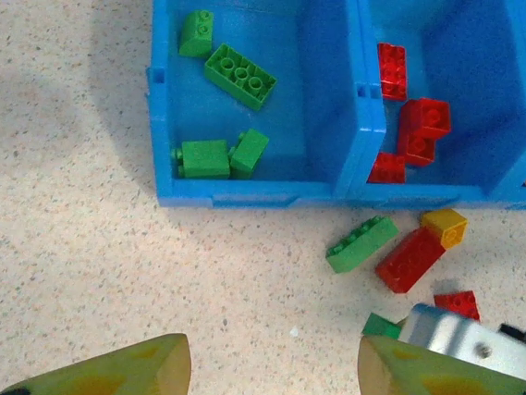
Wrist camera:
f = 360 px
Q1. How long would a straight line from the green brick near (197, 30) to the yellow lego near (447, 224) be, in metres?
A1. 0.302

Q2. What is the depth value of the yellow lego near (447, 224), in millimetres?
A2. 351

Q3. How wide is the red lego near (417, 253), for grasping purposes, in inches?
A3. 1.4

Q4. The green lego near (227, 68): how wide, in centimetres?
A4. 3.7

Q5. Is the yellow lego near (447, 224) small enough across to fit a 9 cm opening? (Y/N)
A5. Y

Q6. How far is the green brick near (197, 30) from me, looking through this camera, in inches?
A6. 13.0

